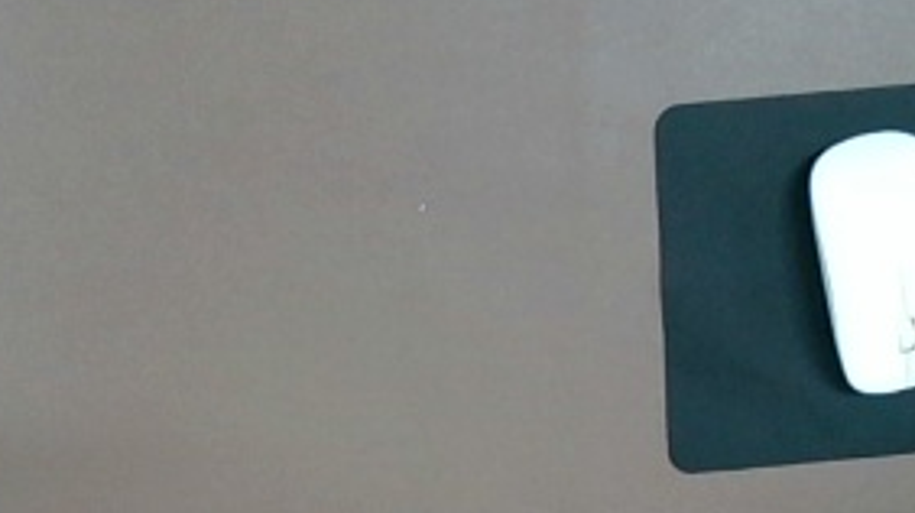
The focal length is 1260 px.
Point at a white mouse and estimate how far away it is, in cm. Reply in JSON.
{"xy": [887, 228], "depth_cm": 52.9}
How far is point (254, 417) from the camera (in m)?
0.565
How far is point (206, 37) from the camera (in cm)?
53.2
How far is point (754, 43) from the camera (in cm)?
53.5
